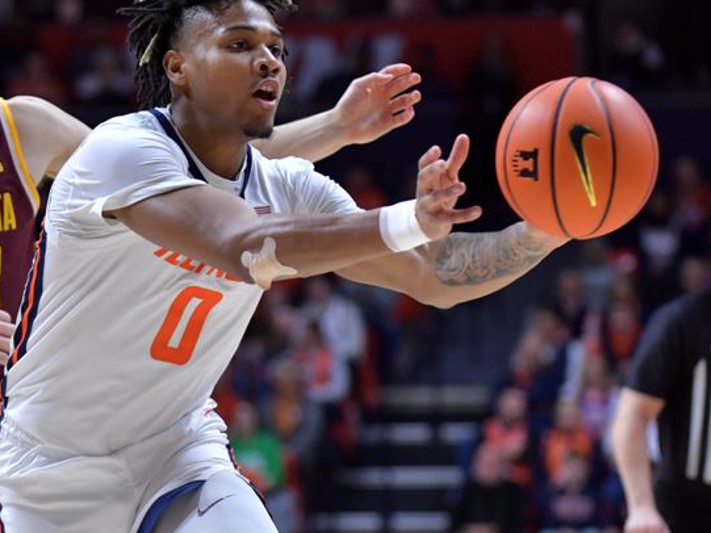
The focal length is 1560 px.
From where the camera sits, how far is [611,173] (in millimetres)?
3859

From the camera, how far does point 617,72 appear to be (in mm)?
14890

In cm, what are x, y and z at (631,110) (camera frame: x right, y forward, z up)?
(70, 397, 39)

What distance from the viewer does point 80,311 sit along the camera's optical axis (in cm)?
425

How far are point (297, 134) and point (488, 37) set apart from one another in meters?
10.1

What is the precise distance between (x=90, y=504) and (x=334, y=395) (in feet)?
27.9

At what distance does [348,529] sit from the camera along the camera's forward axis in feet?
40.9

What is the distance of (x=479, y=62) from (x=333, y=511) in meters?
4.73

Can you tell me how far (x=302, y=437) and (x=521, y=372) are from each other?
1.78m

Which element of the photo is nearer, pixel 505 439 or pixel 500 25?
pixel 505 439

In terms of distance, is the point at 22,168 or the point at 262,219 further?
the point at 22,168

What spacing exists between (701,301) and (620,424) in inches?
24.1

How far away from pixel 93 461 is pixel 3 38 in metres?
12.2

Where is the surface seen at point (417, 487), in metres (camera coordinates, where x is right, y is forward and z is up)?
(0.50, 12.77, -1.81)

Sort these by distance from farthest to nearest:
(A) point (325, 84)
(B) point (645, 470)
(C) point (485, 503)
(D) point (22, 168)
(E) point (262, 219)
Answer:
(A) point (325, 84)
(C) point (485, 503)
(B) point (645, 470)
(D) point (22, 168)
(E) point (262, 219)

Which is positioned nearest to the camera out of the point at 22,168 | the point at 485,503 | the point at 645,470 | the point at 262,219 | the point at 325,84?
the point at 262,219

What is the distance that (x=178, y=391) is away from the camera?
441 cm

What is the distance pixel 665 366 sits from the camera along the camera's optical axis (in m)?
6.22

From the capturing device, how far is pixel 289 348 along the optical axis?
1316cm

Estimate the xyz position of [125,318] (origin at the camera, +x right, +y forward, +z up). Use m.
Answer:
(-0.63, 4.24, -0.14)

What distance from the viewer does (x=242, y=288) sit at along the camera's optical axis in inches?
170

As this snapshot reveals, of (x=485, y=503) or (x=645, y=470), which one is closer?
(x=645, y=470)

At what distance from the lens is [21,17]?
16.1m
